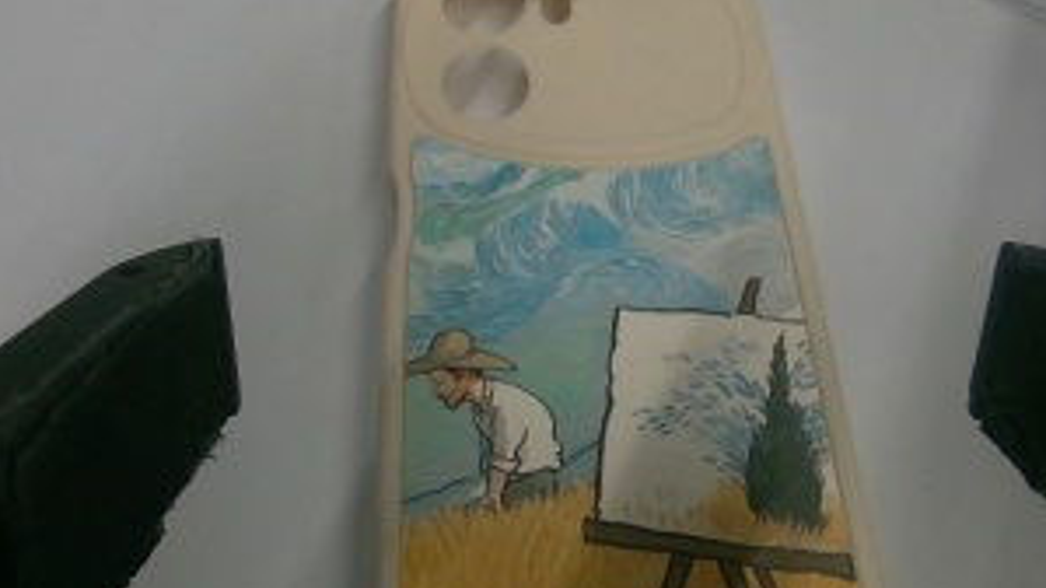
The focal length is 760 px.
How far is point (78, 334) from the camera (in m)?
0.067
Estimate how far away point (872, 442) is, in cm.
14.3
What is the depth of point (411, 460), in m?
0.126
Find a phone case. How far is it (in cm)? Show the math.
Position in the image: (599, 323)
Edges: (390, 290), (816, 290)
Apparent span = 816 - 390 = 426 px
True span ≈ 8.1 cm
Depth = focal length * true span / apparent span = 760 * 8.1 / 426 = 14.5 cm
